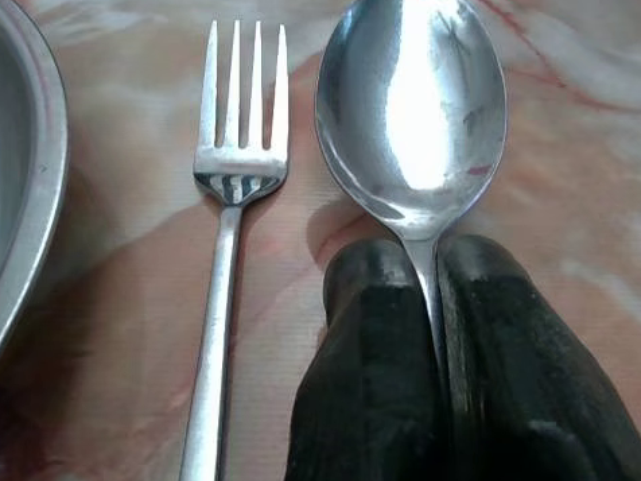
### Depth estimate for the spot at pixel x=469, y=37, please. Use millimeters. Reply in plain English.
The z-distance from the camera to the spot at pixel x=469, y=37 is 123 mm.

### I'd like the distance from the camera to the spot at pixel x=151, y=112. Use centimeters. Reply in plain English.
Seen from the camera, the spot at pixel x=151, y=112 lies at a depth of 14.9 cm.

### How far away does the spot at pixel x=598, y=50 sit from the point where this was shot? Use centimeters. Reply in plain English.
The spot at pixel x=598, y=50 is at a depth of 18.4 cm.

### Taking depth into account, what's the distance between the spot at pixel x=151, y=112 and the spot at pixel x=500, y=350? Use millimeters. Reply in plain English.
The vector from the spot at pixel x=151, y=112 to the spot at pixel x=500, y=350 has a length of 118 mm.

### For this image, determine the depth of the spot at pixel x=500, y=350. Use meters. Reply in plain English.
From the viewpoint of this photo, the spot at pixel x=500, y=350 is 0.063 m away.

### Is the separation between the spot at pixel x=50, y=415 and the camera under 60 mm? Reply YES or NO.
NO

